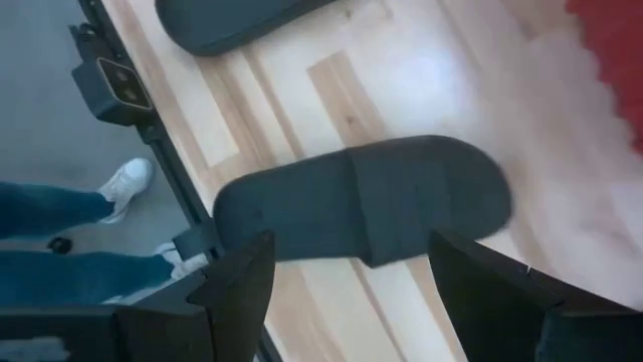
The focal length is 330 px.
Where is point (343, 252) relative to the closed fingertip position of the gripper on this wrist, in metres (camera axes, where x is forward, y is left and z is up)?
(0.153, -0.006, -0.037)

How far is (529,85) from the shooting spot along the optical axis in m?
0.272

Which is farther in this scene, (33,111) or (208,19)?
(33,111)

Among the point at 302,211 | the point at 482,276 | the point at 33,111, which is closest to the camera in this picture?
the point at 482,276

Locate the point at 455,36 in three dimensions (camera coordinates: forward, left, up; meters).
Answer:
(0.278, -0.114, 0.125)

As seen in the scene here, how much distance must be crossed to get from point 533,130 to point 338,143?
0.166m

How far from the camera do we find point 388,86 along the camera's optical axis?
28.5 centimetres

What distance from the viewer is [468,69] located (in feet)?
0.910

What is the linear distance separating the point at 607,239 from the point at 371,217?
0.209 meters

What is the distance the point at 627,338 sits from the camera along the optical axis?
0.045 metres

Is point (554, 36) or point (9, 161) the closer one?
point (554, 36)

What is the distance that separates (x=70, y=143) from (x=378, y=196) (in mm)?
1285

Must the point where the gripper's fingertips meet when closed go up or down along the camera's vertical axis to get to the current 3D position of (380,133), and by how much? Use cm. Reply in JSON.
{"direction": "up", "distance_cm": 6.2}

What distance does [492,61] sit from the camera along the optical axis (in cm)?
27.5

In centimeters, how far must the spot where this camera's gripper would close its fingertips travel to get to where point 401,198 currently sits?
13.1

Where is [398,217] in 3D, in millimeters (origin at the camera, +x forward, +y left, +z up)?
(230, -53, -24)

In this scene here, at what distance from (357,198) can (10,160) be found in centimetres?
146.7

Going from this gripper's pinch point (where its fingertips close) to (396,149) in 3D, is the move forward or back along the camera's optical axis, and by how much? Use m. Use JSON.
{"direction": "forward", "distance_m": 0.131}

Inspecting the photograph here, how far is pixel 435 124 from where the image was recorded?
282 mm

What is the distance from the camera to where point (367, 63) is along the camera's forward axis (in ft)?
0.939

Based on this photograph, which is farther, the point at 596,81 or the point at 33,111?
the point at 33,111

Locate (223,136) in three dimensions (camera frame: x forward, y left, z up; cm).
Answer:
(30.0, 9.1, 4.3)

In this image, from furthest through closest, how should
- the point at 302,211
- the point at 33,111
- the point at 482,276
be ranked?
the point at 33,111, the point at 302,211, the point at 482,276

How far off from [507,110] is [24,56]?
1.527 metres

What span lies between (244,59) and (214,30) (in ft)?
0.111

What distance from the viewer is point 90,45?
274 millimetres

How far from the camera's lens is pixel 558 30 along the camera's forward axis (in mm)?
269
